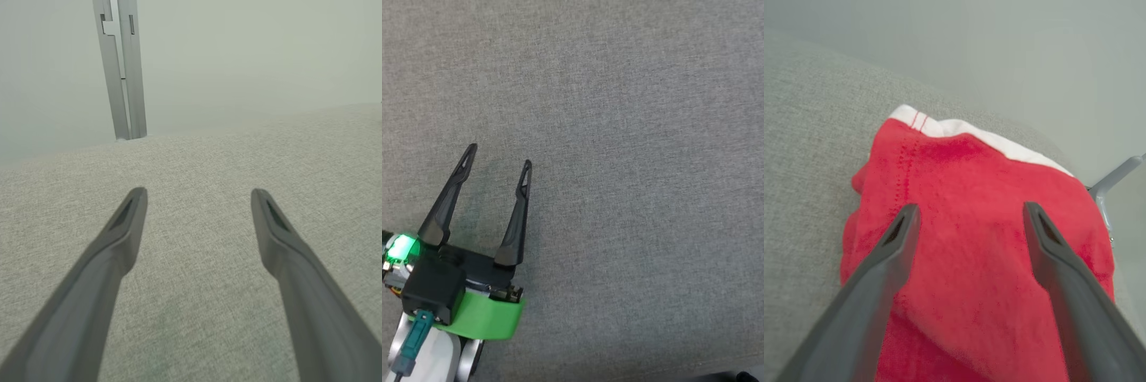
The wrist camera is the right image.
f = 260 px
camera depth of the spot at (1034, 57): 50.2 cm
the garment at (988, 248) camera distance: 14.1 cm
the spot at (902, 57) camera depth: 49.3 cm
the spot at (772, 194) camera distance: 14.2 cm
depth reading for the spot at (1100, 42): 48.1 cm
